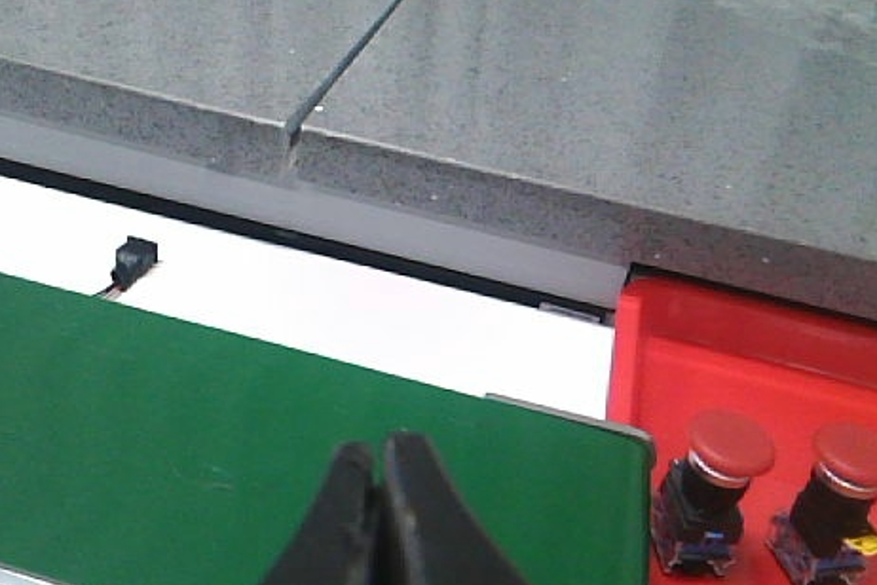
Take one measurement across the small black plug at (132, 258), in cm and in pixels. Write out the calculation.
Actual size ≈ 3.5 cm
Edges: (113, 278), (150, 241)
Size in the image = √((150 − 113)² + (278 − 241)²) = 52 px
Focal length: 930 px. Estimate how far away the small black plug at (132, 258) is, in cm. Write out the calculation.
Distance from the camera = focal length × actual size ÷ size in the image = 930 × 3.5 ÷ 52 = 62.6 cm
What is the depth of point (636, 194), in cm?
55.5
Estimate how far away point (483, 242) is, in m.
0.60
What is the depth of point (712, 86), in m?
0.71
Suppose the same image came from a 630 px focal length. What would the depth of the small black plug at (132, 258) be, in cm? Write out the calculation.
Distance from the camera = focal length × actual size ÷ size in the image = 630 × 3.5 ÷ 52 = 42.4 cm
